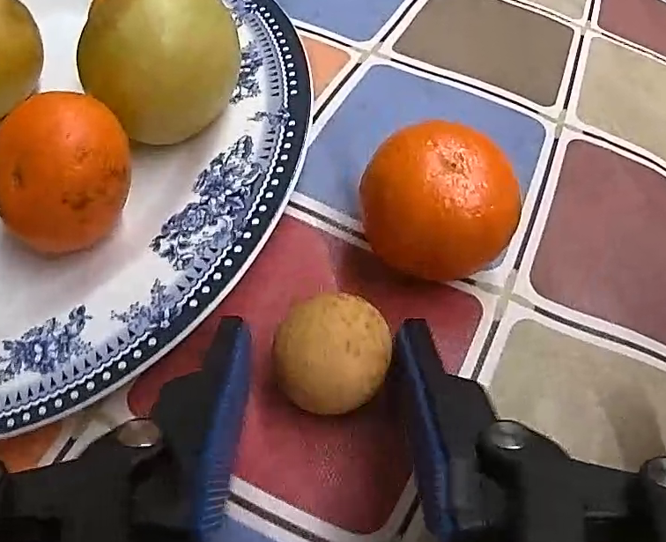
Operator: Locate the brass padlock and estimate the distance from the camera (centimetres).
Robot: I can't find the brass padlock in this picture.
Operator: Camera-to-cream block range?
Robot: I'd need a view that shows the cream block, and this one doesn't.
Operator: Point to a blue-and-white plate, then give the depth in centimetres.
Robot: <187, 313>, 12 centimetres
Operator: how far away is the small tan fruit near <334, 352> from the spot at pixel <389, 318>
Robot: 3 centimetres
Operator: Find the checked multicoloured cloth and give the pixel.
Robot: <638, 92>
